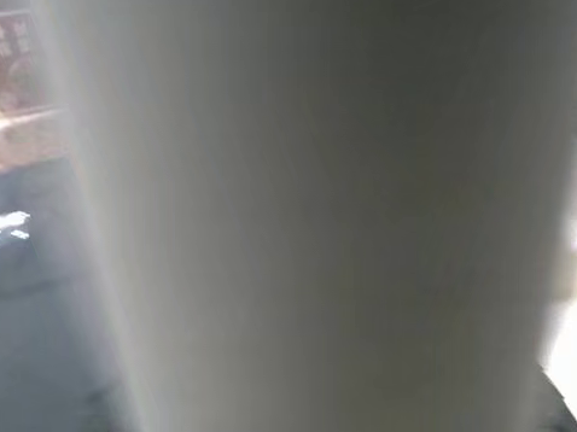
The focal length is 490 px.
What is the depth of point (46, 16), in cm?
4.4
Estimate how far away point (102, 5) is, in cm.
4.2
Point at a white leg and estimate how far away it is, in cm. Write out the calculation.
Location: (322, 239)
Edges: (97, 238), (557, 238)
Apparent span = 557 - 97 = 460 px
Real span ≈ 4.6 cm
Distance from the camera = focal length × real span / apparent span = 490 × 4.6 / 460 = 4.9 cm
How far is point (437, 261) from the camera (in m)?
0.04
